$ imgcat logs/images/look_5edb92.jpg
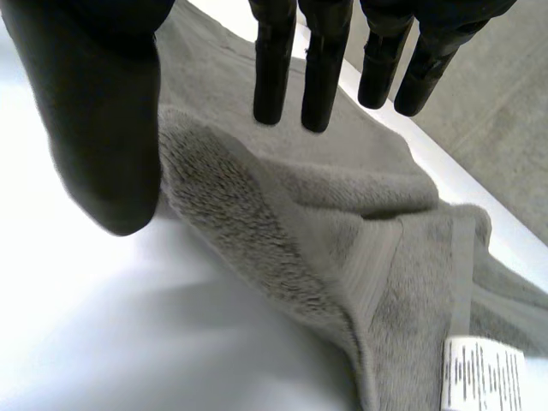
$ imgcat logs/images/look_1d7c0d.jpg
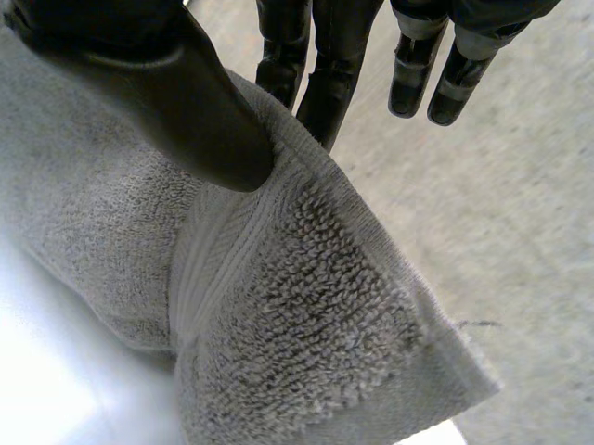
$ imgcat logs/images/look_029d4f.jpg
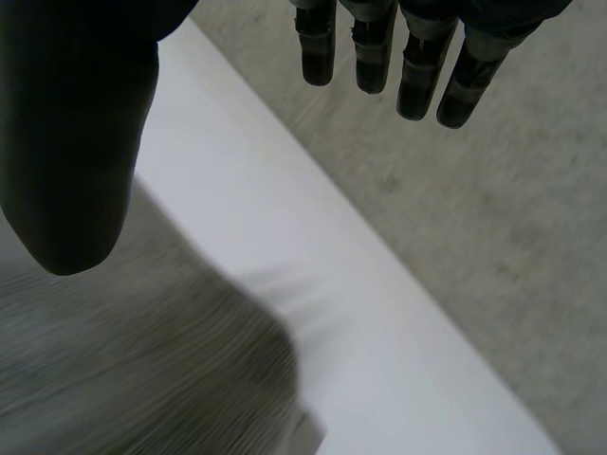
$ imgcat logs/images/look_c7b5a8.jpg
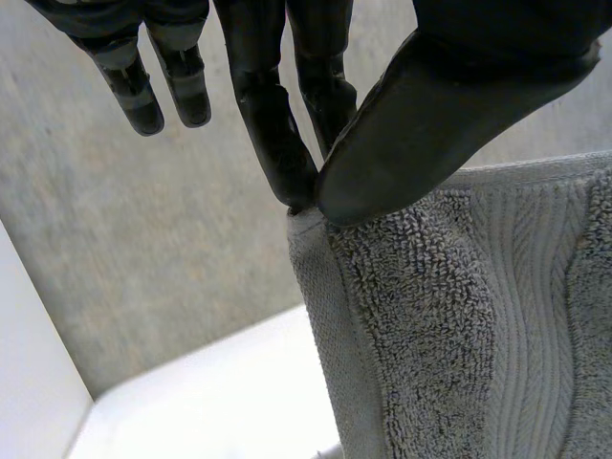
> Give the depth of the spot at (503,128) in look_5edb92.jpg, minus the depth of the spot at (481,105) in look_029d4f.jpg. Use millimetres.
84 millimetres.
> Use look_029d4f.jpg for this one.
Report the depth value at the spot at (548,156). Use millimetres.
482 millimetres.
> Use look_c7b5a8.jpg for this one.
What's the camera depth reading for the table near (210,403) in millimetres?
530 millimetres.
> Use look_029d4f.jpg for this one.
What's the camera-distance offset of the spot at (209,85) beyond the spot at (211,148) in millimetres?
132 millimetres.
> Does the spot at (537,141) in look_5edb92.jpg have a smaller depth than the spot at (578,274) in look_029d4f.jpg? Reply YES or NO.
NO.
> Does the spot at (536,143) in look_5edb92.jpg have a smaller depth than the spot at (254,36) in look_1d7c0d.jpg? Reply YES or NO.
YES.
